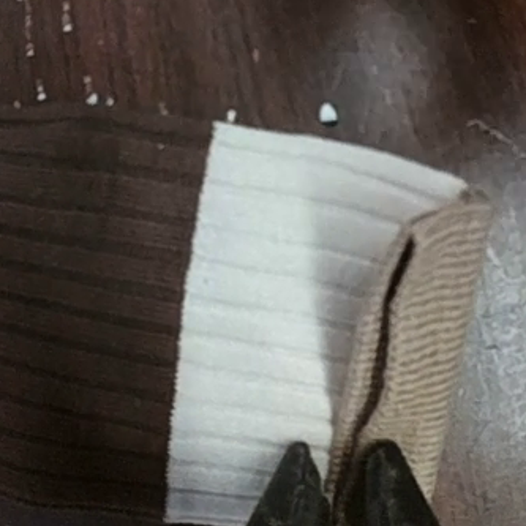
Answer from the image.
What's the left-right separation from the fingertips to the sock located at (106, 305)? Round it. Centering the tool tip on the sock located at (106, 305) calls for a sideways translation of 5 cm left.
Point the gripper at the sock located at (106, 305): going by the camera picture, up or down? Judging by the wrist camera, the tool tip reaches alignment with the sock located at (106, 305) by moving up.
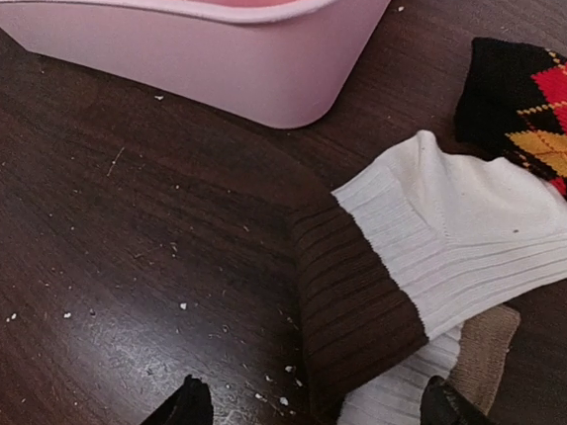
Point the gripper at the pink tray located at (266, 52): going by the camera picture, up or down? Judging by the wrist camera, the tool tip reaches alignment with the pink tray located at (266, 52) by moving up.
